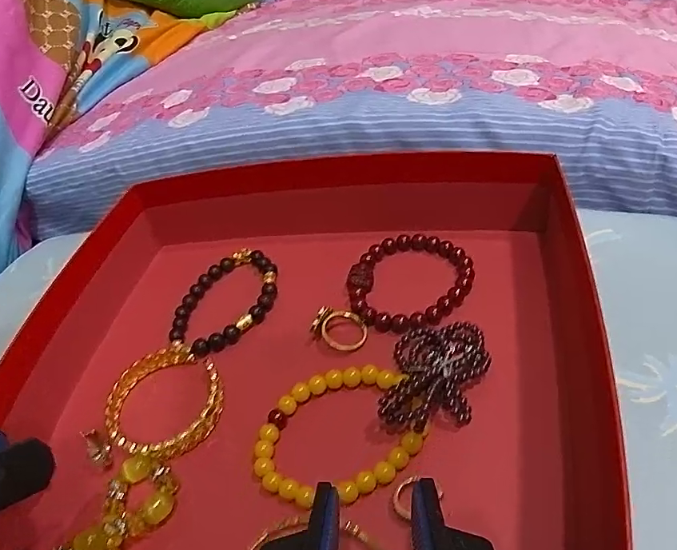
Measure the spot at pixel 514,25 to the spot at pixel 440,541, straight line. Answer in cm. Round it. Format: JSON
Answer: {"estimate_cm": 55}
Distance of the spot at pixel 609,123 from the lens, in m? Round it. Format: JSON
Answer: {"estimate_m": 0.27}
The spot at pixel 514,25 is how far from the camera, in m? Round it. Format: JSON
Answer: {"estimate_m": 0.48}
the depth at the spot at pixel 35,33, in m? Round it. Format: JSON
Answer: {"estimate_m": 0.46}
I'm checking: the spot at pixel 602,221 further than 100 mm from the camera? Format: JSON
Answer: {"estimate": true}
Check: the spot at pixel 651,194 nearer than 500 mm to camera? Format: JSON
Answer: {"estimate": true}
